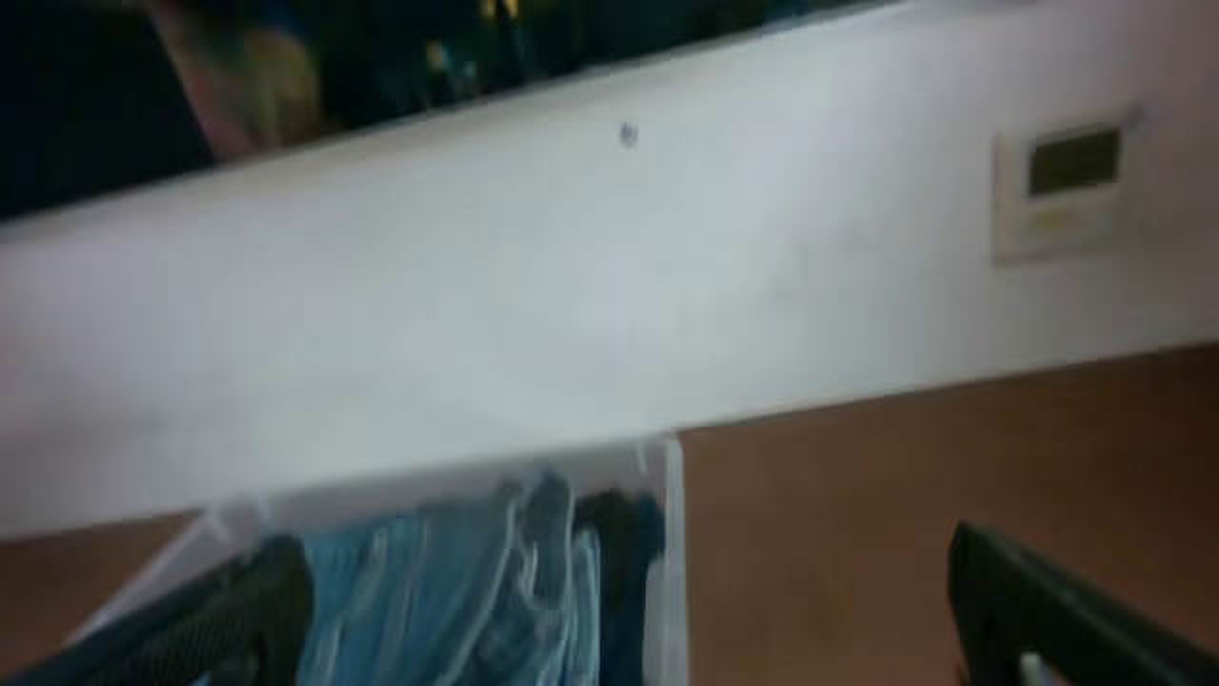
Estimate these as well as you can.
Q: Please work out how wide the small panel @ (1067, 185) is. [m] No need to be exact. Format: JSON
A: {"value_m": 0.05}
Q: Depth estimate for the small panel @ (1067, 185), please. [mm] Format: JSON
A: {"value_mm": 591}
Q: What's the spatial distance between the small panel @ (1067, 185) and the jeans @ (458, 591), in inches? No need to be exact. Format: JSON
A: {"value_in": 26}
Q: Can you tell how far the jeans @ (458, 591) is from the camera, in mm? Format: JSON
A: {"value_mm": 357}
